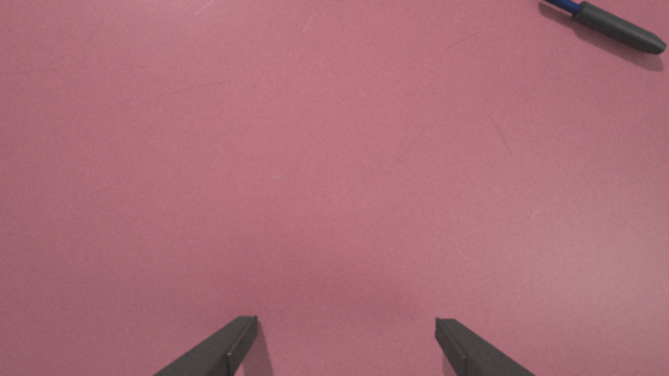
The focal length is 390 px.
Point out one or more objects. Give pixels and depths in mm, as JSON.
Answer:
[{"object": "plug", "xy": [612, 26], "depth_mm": 157}]

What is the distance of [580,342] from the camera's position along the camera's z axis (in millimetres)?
157

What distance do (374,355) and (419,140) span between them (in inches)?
3.31

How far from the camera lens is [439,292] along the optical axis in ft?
0.492

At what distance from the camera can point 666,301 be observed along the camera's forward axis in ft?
0.536

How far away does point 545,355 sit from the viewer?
15.5 centimetres

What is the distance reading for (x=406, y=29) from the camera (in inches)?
6.01

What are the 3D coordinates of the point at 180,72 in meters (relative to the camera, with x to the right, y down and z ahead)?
(-0.056, -0.042, 0.140)

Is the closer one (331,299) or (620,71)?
(331,299)

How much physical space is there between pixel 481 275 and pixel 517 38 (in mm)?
98

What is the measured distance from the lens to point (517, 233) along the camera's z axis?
15.5 cm

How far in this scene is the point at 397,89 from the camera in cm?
15.1

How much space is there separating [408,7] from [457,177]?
0.230 feet

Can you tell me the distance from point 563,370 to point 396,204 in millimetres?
96

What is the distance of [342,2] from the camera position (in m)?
0.150

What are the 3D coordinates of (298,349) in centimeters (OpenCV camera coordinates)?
(-1.3, 5.9, 14.2)
